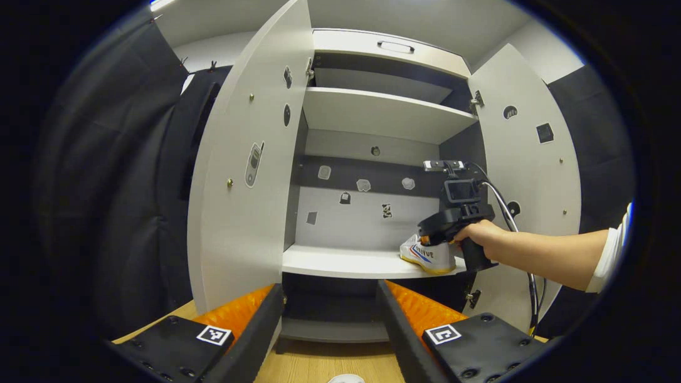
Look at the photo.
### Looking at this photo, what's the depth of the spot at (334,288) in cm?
62.5 cm

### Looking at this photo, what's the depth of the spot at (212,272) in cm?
12.1 cm

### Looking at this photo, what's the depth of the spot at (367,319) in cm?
48.7 cm

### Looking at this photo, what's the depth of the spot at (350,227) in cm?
64.1 cm

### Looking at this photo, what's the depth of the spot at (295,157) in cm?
51.6 cm

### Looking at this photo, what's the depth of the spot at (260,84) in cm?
17.4 cm

